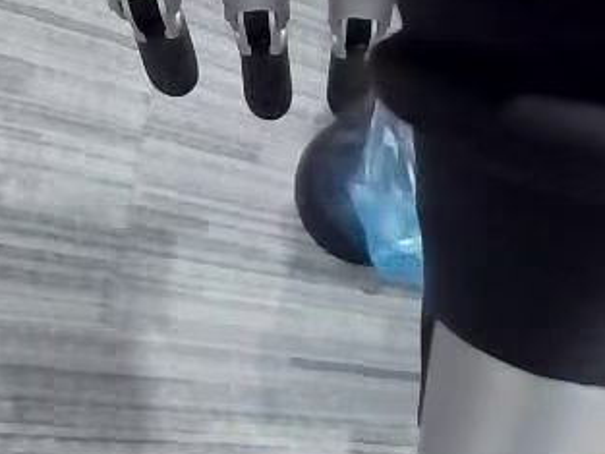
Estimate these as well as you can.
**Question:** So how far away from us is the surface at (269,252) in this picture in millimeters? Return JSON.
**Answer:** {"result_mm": 605}

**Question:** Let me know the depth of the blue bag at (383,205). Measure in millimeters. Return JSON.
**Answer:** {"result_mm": 557}

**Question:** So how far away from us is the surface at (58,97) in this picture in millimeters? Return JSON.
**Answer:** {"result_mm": 550}

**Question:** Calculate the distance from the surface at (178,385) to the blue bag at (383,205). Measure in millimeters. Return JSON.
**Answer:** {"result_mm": 252}

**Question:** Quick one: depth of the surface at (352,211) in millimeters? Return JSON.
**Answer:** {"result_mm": 602}

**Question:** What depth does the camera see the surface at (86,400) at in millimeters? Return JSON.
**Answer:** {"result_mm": 546}

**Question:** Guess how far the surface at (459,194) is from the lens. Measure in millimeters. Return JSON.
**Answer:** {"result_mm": 66}

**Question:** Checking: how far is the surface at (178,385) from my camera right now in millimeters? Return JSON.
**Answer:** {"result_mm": 570}

